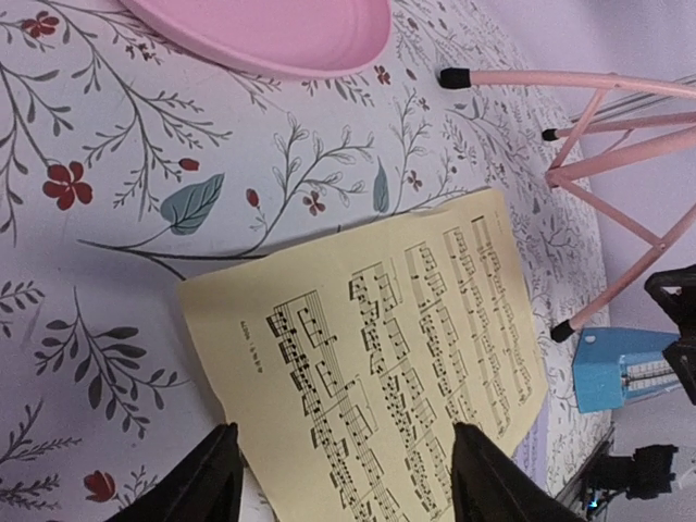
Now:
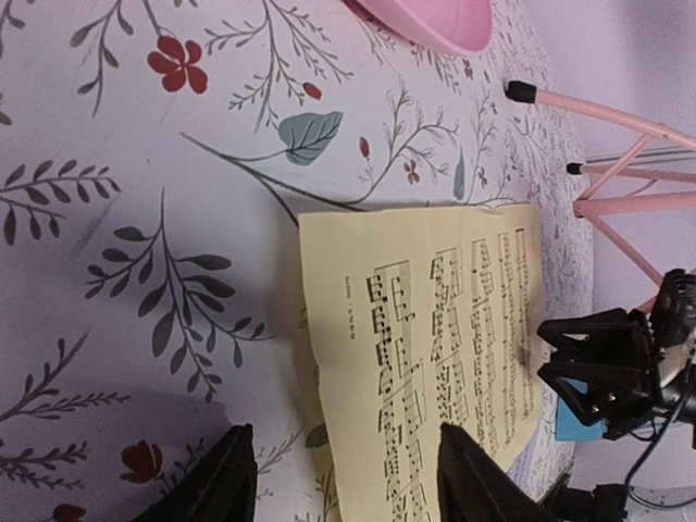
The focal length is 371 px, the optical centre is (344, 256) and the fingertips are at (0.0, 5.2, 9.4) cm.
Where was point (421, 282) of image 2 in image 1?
[338, 305]
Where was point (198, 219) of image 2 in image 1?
[105, 302]
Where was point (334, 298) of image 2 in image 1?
[230, 342]
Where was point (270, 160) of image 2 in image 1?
[156, 239]
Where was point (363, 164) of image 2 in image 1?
[254, 213]
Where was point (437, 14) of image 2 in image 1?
[329, 37]
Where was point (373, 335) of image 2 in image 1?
[285, 365]
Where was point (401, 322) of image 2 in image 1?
[319, 347]
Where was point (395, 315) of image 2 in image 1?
[309, 343]
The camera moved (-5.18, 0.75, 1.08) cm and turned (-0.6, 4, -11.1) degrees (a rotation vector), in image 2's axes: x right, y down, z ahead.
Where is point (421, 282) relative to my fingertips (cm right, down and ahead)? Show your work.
Same point in image 1: (338, 305)
Lens distortion: small
With the camera's turn undone = (338, 305) rotated by (0.6, -4, 11.1) degrees = (303, 297)
Shift in x = 303 - 421 = -118 px
Pixels from centre = 303 - 344 = -41 px
Depth = (focal length * move right - pixels from centre * move ahead) / shift = (371 * (-5.18) - (-41) * 1.08) / (-118) = (-1921.78 - (-44.28)) / (-118) = -1877.5 / (-118) = 15.9 cm
Right of the camera = (x - centre x) * depth / focal length = (421 - 344) * 15.9 / 371 = 3.3 cm
Down from the camera = (y - centre y) * depth / focal length = (282 - 256) * 15.9 / 371 = 1.1 cm
From the fingertips = (right, down, depth) - fingertips = (3.3, 1.1, 15.9) - (0.0, 5.2, 9.4) = (3.3, -4.1, 6.5) cm
Between the fingers? no
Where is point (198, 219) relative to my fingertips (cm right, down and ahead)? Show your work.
Same point in image 1: (105, 302)
Lens distortion: too large to triangulate
Depth by eye ~ 9.0 cm
Right of the camera ~ -3.8 cm
Down from the camera ~ -1.0 cm
From the fingertips = (right, down, depth) - fingertips = (-3.8, -1.0, 9.0) - (0.0, 5.2, 9.4) = (-3.8, -6.2, -0.4) cm
Between the fingers? no
